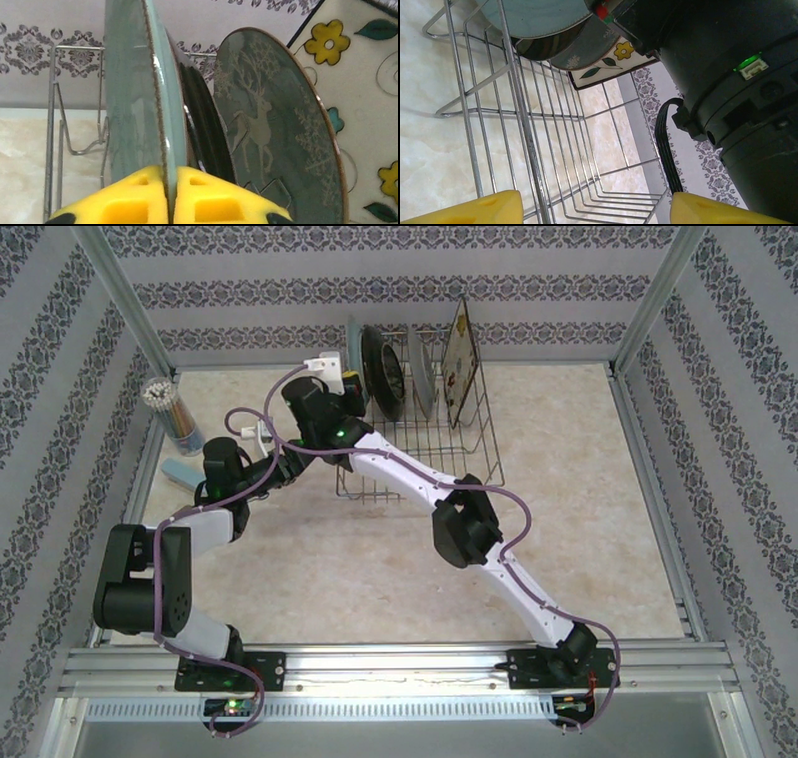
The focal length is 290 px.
Which way should the end effector shift to line up with the reindeer plate @ (267,123), left or right? Answer: right
how far forward must the claw go to be level with the reindeer plate @ (267,123) Answer: 15.7 cm
